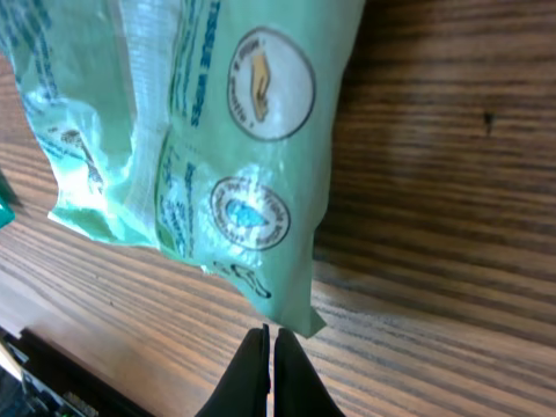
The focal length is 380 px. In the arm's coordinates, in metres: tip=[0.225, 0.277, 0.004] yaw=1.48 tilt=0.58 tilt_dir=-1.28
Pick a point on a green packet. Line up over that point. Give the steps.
Green packet: at (177, 88)
Where the gripper would land: (303, 297)
Gap right in the image ≈ -0.014 m
Gap up in the image ≈ 0.064 m
Image right, in the arm's axes = (cos(yaw), sin(yaw)) = (cos(1.48), sin(1.48)) = (0.091, 0.996)
Image up, in the arm's axes = (-sin(yaw), cos(yaw)) = (-0.996, 0.091)
Move = gap right × image right + gap up × image up = -0.014 × (0.091, 0.996) + 0.064 × (-0.996, 0.091) = (-0.065, -0.008) m
Target = tip + move = (0.225, 0.277) + (-0.065, -0.008) = (0.160, 0.269) m
Distance to move = √((-0.065)² + (-0.008)²) = 0.065 m
Lined up already (within 0.02 m)? 0.065 ≥ 0.02, so no
